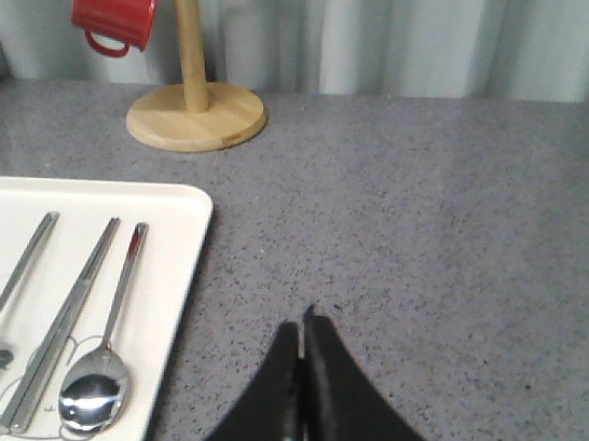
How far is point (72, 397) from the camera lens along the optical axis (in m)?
0.30

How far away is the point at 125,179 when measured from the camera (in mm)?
490

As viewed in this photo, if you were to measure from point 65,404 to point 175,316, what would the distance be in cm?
7.8

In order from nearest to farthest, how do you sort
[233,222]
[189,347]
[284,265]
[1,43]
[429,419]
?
[429,419] < [189,347] < [284,265] < [233,222] < [1,43]

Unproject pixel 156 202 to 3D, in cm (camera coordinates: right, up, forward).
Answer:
(-11.8, 1.6, 45.8)

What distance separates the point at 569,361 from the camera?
1.103ft

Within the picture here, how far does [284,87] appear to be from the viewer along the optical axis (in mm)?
659

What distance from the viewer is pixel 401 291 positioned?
382mm

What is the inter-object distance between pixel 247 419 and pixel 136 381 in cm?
26.6

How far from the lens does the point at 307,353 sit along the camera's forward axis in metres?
0.10

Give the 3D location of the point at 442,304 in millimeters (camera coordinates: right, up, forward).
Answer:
(104, -59, 373)

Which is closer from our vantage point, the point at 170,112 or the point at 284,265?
the point at 284,265

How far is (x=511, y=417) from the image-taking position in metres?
0.30

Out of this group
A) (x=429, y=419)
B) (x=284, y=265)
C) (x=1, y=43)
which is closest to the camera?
(x=429, y=419)

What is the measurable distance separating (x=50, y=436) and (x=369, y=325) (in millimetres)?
199

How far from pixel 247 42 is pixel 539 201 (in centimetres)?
36.5

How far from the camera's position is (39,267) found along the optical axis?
0.39 m

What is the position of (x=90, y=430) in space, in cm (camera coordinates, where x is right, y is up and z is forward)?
(-11.0, -11.3, 29.0)

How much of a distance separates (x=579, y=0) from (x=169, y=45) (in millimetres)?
462

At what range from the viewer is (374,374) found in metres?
0.32

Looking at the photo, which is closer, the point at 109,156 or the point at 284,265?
the point at 284,265

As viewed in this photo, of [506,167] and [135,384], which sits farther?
[506,167]

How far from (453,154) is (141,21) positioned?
324 mm
